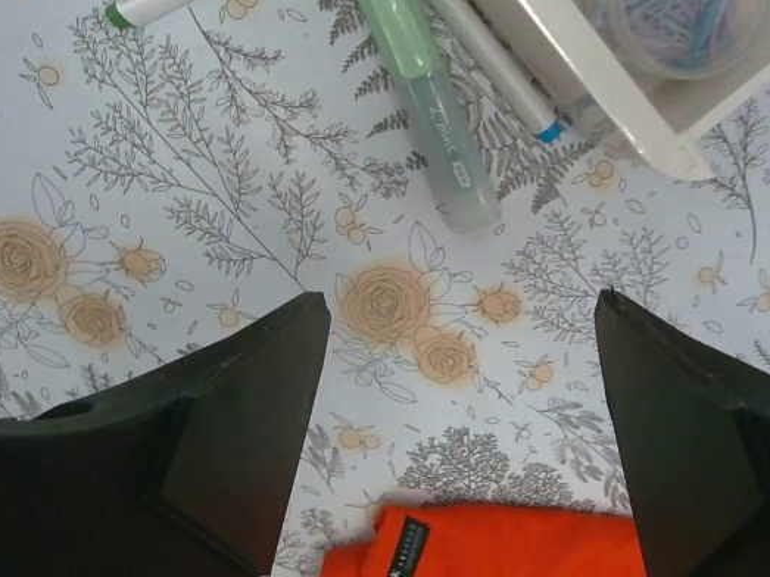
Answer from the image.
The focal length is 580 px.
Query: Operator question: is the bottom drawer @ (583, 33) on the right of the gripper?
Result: Yes.
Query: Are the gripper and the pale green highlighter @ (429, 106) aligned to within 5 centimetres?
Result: Yes.
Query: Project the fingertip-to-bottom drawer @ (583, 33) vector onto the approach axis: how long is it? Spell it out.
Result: Nine centimetres.
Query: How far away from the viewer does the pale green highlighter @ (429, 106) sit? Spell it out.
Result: Twenty-five centimetres.
